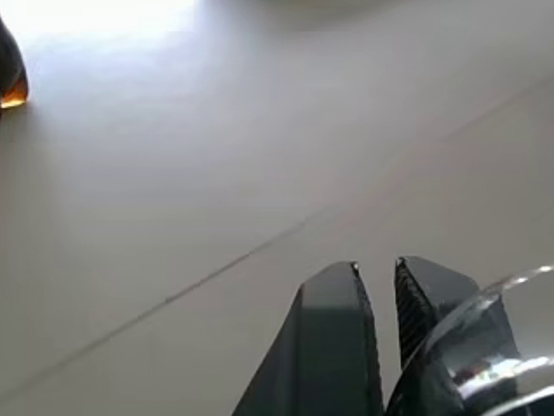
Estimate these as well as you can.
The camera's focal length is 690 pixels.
1. How much distance separates the camera from the surface at <175, 347> in millimeters? Answer in a sentence.
I'd say 204 mm.
2. What's the camera's distance to the surface at <462, 293> in millimeters? Tell me briefly.
Roughly 83 mm.
3. How far is the surface at <239, 107> from where the picture was taken in millimeters? Tell me briefly.
326 mm.
4. The surface at <305, 308> is it farther from camera than the surface at <364, 115>?
No
5. For the surface at <216, 208> and the surface at <305, 329>, which is farther from the camera? Answer in a sentence.
The surface at <216, 208> is further away.
